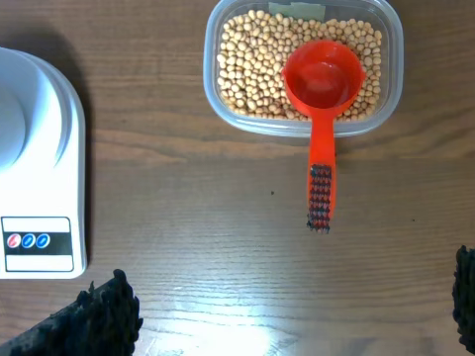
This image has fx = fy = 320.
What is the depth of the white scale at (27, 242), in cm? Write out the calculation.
Real size ≈ 21.4 cm
Edge pixels: (27, 54), (27, 278)
Size in pixels = 278 − 54 = 224 px
Depth = focal length × real size / size in pixels = 320 × 21.4 / 224 = 30.6 cm
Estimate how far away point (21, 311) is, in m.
0.325
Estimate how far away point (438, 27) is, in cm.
32.8
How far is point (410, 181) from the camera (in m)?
0.326
